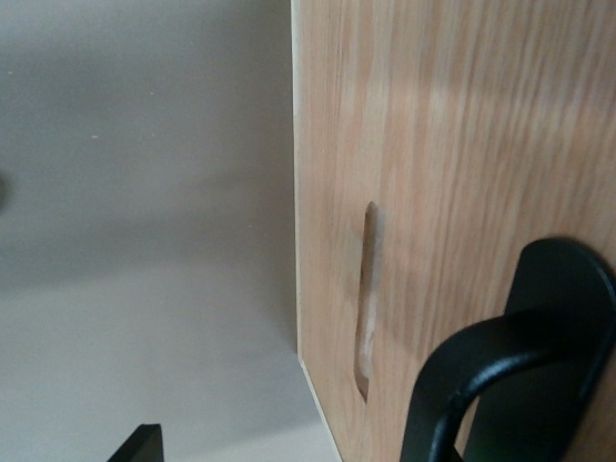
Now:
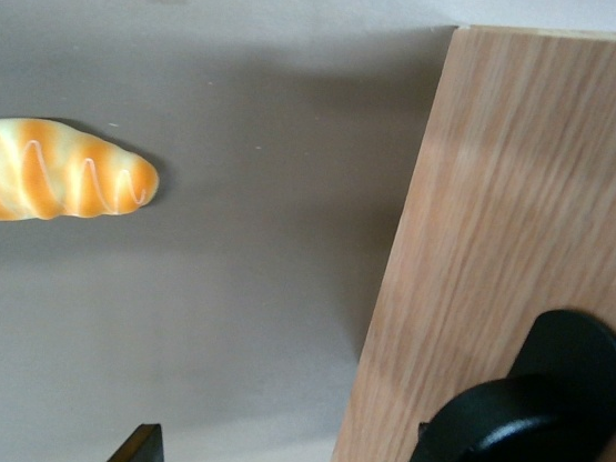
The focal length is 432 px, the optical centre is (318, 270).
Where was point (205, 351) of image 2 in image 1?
[112, 358]
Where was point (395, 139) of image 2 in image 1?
[253, 102]
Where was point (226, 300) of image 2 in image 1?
[116, 303]
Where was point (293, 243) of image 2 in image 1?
[171, 234]
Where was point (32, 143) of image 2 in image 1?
out of view
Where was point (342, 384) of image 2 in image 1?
[279, 373]
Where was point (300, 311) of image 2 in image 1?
[204, 304]
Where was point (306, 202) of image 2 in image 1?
[171, 188]
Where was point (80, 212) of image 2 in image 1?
out of view
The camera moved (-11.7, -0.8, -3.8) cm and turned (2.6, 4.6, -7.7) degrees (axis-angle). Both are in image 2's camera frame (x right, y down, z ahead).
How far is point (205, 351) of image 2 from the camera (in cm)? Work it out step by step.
Same point in image 1: (112, 358)
Lens distortion: small
With the camera's turn undone = (112, 358) rotated by (-2.6, -4.6, 7.7) degrees = (54, 350)
Parallax in x = 54 − 205 = -151 px
Pixels from centre = 54 − 318 = -264 px
Depth = (focal length × move right − pixels from centre × move ahead) ÷ parallax = (432 × (-11.7) − (-264) × (-3.8)) ÷ (-151) = (-5054.4 − 1003.2) ÷ (-151) = -6057.6 ÷ (-151) = 40.1 cm
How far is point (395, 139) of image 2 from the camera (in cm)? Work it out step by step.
Same point in image 1: (253, 102)
Lens distortion: small
With the camera's turn undone = (253, 102) rotated by (-2.6, -4.6, 7.7) degrees = (240, 113)
Parallax in x = 240 − 395 = -155 px
Pixels from centre = 240 − 318 = -78 px
Depth = (focal length × move right − pixels from centre × move ahead) ÷ parallax = (432 × (-11.7) − (-78) × (-3.8)) ÷ (-155) = (-5054.4 − 296.4) ÷ (-155) = -5350.8 ÷ (-155) = 34.5 cm
